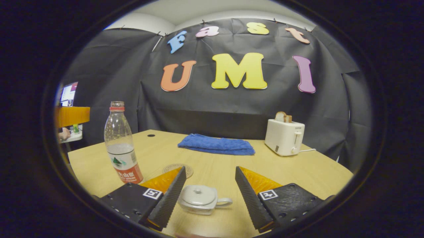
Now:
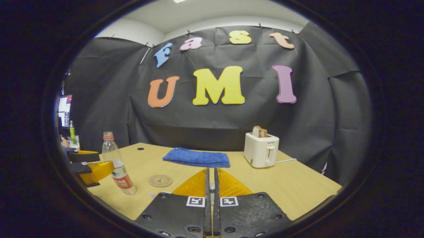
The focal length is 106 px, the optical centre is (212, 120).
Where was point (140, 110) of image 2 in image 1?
[152, 95]
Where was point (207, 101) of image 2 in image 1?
[227, 84]
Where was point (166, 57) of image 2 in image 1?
[181, 44]
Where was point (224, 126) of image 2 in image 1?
[246, 111]
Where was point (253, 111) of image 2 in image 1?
[275, 97]
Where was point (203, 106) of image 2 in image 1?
[223, 90]
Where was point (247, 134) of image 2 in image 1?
[270, 120]
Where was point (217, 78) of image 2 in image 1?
[238, 63]
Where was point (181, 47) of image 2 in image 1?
[196, 34]
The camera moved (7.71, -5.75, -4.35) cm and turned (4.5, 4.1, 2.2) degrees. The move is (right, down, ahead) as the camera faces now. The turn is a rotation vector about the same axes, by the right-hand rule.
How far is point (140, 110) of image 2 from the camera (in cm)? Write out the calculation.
Match in image 1: (152, 95)
Lens distortion: too large to triangulate
Estimated depth ~ 80.6 cm
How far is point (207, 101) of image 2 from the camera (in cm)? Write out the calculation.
Match in image 1: (227, 84)
Lens distortion: too large to triangulate
Estimated depth ~ 70.7 cm
